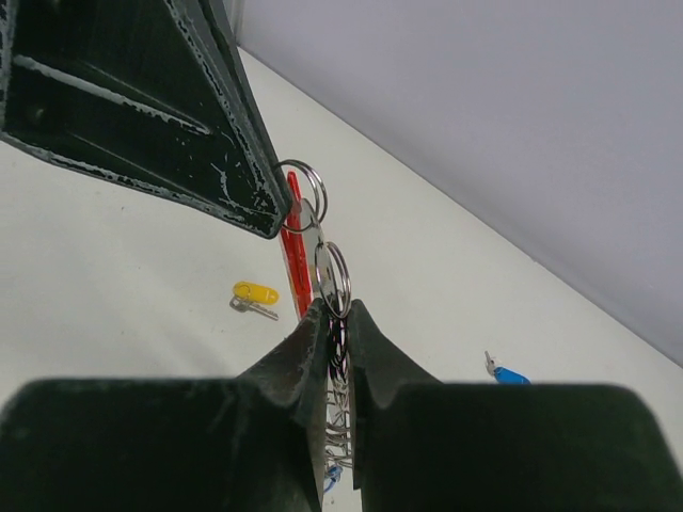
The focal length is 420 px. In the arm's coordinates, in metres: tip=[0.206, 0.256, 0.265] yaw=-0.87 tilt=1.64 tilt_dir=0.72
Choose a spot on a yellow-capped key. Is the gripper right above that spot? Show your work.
Yellow-capped key: at (250, 292)
Going straight down, the gripper lands at: (248, 492)
Offset right in the picture ≈ -0.029 m
Offset up in the picture ≈ 0.191 m
Picture right, in the arm's axes = (cos(yaw), sin(yaw)) = (cos(-0.87), sin(-0.87)) = (0.645, -0.764)
Picture up, in the arm's axes = (-sin(yaw), cos(yaw)) = (0.764, 0.645)
Move = offset right × picture right + offset up × picture up = -0.029 × (0.645, -0.764) + 0.191 × (0.764, 0.645) = (0.127, 0.145) m
Target = tip + move = (0.206, 0.256) + (0.127, 0.145) = (0.333, 0.401) m
Distance to move = √(0.127² + 0.145²) = 0.193 m
Lined up (within 0.02 m)? 0.193 ≥ 0.02, so no
